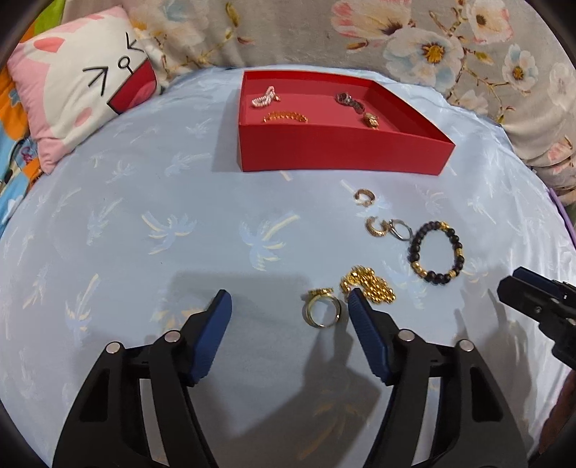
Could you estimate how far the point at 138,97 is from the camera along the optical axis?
34.3 cm

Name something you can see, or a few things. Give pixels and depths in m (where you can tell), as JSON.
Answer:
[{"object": "gold chain", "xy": [371, 284]}, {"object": "red tray", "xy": [338, 158], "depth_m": 0.197}, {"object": "dark bead bracelet", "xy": [436, 252]}, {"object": "floral grey blanket", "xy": [396, 40]}, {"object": "gold ring", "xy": [321, 311]}]

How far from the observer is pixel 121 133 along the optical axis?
257 millimetres

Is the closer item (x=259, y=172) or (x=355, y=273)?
(x=355, y=273)

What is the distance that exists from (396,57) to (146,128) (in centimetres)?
56.0

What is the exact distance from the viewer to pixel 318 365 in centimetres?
10.4

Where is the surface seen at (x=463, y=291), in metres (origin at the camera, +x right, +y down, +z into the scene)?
(0.143, 0.047, 0.134)

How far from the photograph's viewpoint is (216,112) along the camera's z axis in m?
0.29

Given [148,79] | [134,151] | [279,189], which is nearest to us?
[279,189]

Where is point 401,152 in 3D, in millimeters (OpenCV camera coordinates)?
(117, -84, 197)

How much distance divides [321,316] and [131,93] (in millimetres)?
537

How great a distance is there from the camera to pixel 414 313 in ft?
0.41

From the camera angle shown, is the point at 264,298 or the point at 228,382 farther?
the point at 264,298

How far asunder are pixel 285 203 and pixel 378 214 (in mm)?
79

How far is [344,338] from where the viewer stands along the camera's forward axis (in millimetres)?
114

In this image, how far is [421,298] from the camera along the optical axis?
13.0cm

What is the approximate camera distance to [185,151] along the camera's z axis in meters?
0.22

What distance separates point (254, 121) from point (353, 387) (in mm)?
297
